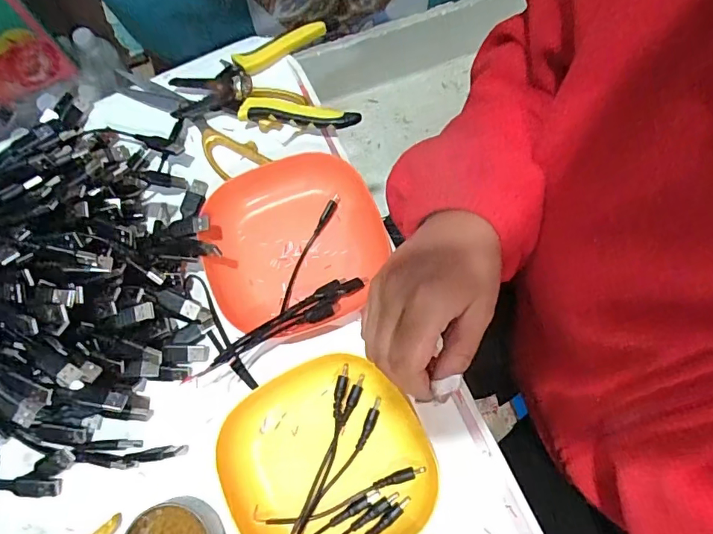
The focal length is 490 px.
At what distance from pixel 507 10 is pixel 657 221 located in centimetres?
84.0

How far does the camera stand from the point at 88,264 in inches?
13.63

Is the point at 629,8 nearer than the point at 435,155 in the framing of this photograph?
Yes

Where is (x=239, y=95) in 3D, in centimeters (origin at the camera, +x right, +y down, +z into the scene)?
(-10.4, -15.3, 44.2)

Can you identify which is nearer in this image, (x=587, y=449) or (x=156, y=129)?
(x=587, y=449)

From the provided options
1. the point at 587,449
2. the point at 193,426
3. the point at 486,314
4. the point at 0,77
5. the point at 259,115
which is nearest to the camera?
the point at 486,314

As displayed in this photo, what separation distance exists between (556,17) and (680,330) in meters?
0.20

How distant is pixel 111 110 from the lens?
443 millimetres

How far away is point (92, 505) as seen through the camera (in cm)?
36.6

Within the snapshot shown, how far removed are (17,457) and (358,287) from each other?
11.39 inches

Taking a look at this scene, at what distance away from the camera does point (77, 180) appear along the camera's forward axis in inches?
14.24

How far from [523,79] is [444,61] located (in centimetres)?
69.6

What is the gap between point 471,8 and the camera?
2.941ft

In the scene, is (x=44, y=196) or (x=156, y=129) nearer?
(x=44, y=196)

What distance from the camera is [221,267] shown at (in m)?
0.40

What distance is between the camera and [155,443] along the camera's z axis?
1.236 feet

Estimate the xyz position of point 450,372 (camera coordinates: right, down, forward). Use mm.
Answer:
(56, 63, 295)

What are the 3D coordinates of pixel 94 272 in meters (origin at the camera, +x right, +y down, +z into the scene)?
(-0.185, 0.004, 0.348)

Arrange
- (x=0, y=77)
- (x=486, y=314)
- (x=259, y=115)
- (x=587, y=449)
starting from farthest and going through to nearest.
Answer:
(x=0, y=77), (x=259, y=115), (x=587, y=449), (x=486, y=314)

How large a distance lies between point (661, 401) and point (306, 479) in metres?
0.24

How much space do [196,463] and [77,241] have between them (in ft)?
0.60

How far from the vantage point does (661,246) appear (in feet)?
0.79

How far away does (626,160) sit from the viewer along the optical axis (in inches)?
10.15
